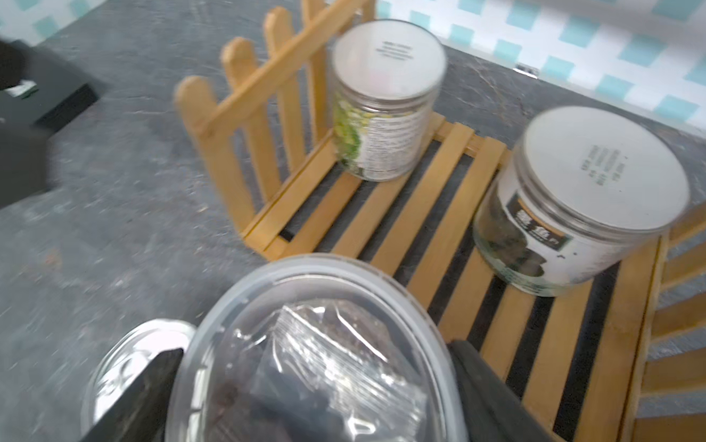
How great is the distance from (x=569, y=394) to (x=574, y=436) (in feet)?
0.082

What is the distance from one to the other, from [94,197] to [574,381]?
1.416 feet

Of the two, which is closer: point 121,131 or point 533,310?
point 533,310

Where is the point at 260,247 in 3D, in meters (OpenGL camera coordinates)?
(-0.079, -0.019, -0.297)

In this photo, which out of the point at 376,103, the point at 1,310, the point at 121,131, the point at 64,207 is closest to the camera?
the point at 376,103

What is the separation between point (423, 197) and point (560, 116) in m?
0.120

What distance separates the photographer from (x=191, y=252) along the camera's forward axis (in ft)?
1.030

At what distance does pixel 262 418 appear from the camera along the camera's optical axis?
0.089 metres

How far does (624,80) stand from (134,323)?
555 millimetres

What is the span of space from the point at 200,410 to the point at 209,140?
0.154 metres

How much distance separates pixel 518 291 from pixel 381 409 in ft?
0.772

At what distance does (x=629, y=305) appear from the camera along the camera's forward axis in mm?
294

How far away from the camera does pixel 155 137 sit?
0.369m

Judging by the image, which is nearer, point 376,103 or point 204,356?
point 204,356

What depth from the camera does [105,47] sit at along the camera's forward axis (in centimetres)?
43.4

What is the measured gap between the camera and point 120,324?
0.928ft

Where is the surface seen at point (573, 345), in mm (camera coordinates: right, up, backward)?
(150, -77, -281)

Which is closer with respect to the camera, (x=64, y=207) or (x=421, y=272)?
(x=421, y=272)

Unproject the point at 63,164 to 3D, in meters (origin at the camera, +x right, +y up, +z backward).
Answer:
(-0.315, 0.056, -0.349)

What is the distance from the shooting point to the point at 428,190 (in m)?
0.331

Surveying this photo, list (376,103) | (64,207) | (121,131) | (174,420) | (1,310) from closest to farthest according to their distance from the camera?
(174,420)
(376,103)
(1,310)
(64,207)
(121,131)

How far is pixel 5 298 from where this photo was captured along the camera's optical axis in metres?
0.286

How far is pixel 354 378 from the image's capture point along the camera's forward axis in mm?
91
